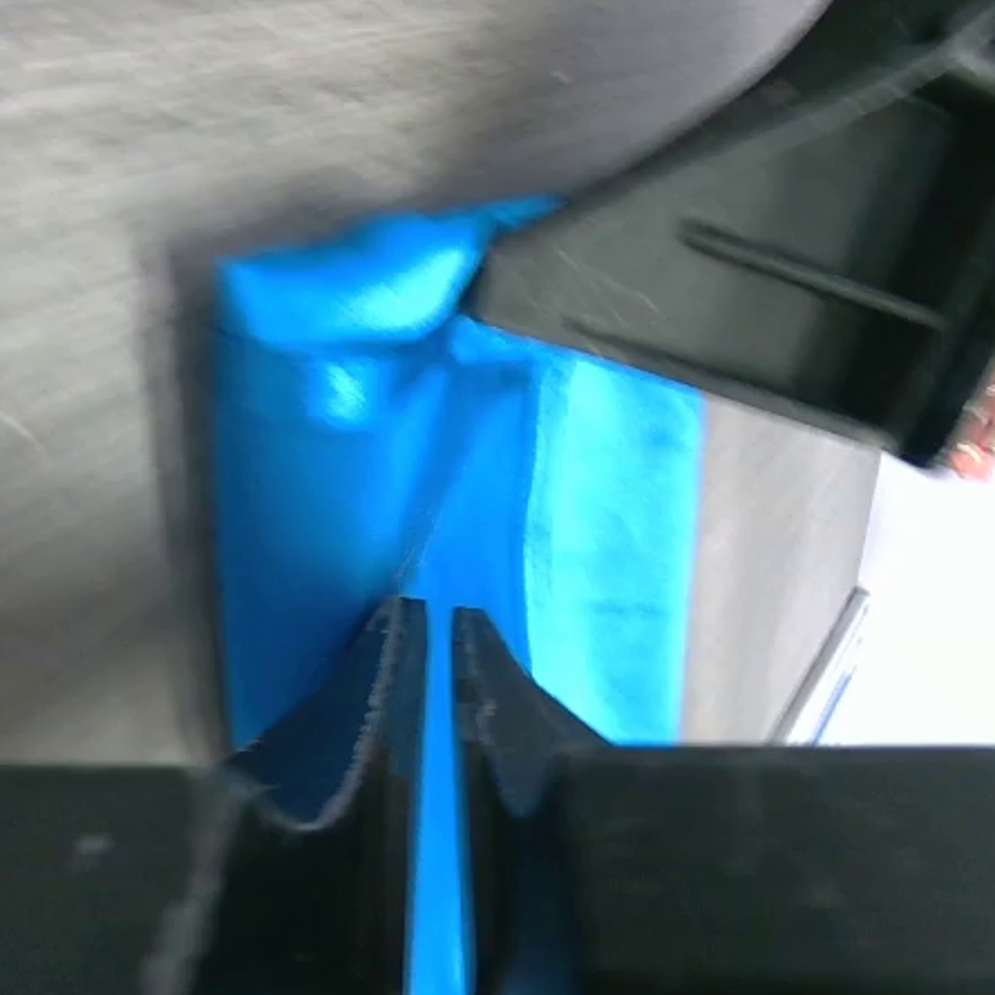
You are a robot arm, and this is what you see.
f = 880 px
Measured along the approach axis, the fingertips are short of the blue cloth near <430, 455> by 22 mm.
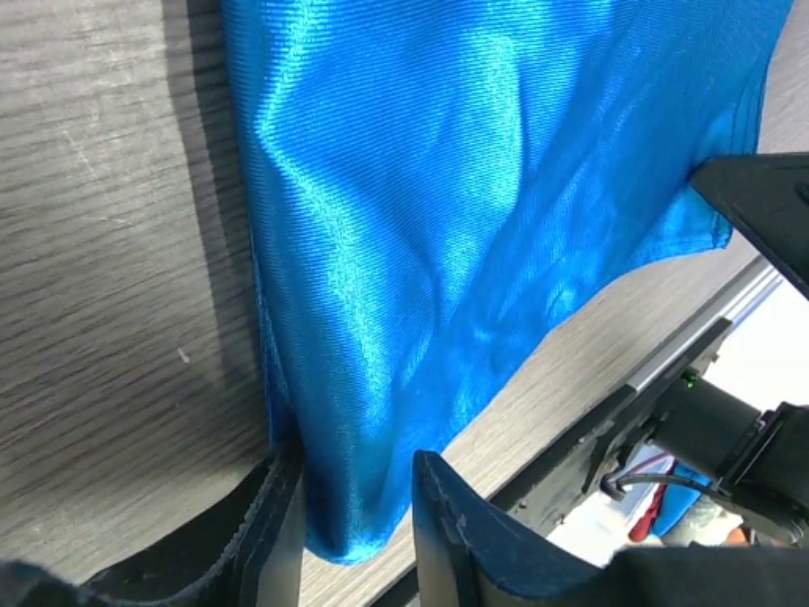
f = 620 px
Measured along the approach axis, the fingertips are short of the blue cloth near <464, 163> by 40 mm.
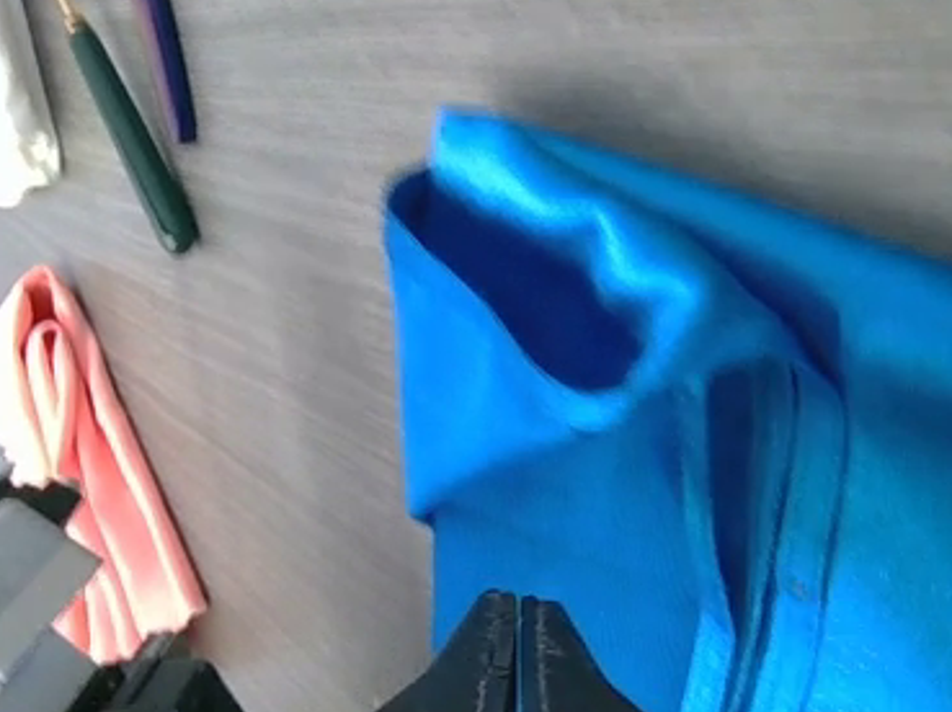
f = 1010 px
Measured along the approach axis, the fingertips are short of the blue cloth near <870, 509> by 6 mm.
